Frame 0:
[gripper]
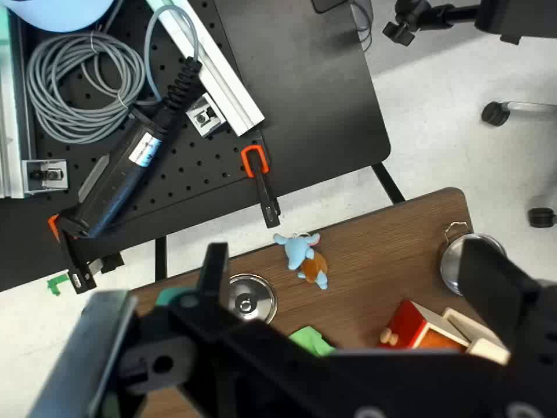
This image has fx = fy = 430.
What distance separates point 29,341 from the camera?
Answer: about 58.6 inches
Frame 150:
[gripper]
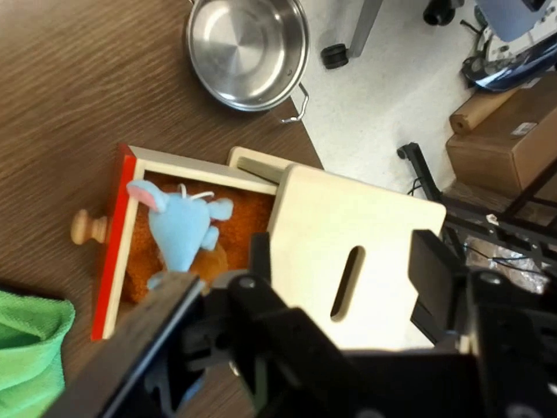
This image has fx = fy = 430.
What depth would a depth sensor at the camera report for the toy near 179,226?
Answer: about 9.4 inches
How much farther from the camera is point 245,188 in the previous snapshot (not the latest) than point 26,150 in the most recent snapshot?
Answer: 11.6 inches
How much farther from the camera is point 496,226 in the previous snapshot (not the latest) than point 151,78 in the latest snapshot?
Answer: 40.3 inches
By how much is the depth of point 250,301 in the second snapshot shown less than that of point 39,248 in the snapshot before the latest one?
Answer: 19.6 inches
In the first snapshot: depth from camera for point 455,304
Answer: about 27.1 inches
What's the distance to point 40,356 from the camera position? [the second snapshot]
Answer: about 12.2 inches
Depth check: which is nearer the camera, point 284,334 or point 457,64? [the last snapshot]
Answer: point 284,334
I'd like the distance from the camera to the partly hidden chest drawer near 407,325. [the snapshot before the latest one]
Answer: about 24.8 inches
